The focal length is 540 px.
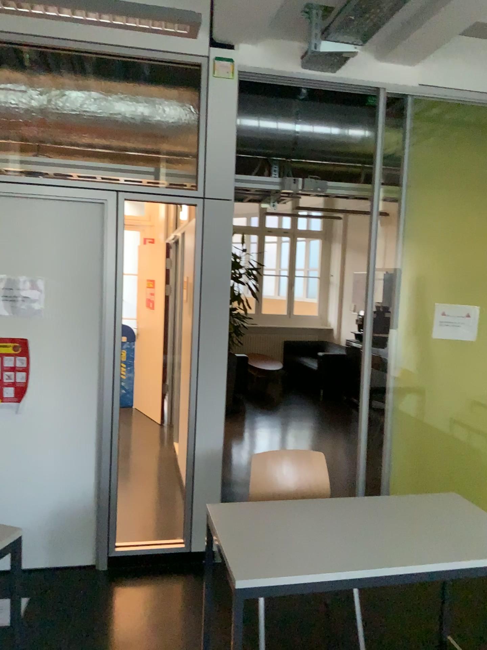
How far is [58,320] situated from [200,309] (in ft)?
2.60

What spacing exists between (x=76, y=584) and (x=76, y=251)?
1.84 meters

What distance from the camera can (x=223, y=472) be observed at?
4.02 meters

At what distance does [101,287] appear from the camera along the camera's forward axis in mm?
3014

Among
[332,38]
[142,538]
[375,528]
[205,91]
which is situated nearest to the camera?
[375,528]

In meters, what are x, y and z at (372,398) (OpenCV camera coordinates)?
(0.82, 0.51, 3.41)

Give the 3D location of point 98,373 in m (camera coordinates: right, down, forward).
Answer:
(-0.81, 0.31, 3.05)

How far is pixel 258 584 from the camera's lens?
5.76 ft

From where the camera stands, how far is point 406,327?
3.47 m

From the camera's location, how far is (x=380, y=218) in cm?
335

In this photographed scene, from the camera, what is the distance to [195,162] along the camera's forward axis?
3.27 metres

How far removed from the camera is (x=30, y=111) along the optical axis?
3.15 metres

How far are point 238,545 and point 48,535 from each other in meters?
1.62

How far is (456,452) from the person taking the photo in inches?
142

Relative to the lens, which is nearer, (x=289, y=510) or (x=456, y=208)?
(x=289, y=510)

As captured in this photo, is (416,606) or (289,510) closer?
(289,510)

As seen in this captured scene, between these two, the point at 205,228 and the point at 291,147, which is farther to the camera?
the point at 291,147

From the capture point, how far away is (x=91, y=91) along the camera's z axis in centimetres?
313

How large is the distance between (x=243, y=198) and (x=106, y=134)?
1.35m

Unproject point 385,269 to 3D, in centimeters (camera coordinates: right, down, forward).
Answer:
(90, -31, 340)

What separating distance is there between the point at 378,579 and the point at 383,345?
1.82m

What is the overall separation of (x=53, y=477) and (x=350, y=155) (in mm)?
2765

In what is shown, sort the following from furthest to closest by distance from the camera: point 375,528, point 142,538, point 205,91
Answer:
point 142,538, point 205,91, point 375,528
